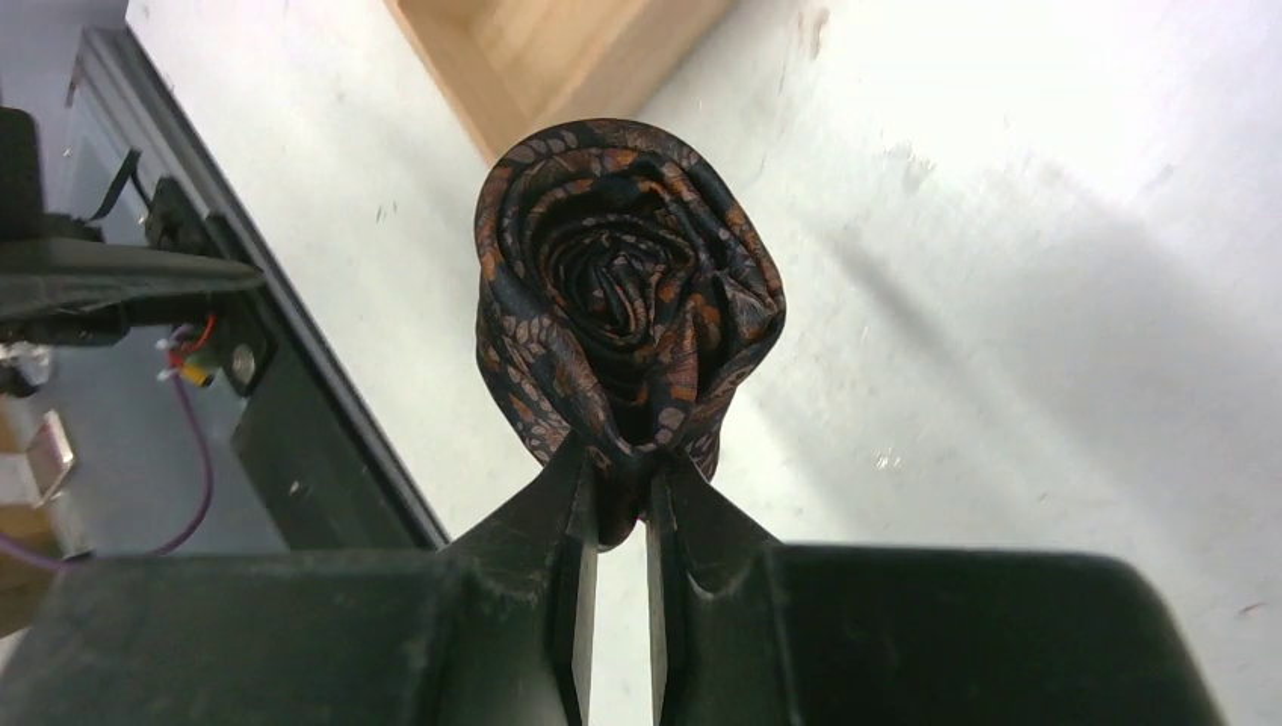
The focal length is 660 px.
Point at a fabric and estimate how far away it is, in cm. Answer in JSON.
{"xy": [629, 316], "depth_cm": 13.2}
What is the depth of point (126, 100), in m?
0.58
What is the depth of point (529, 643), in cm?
5.0
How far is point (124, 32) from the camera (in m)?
0.59
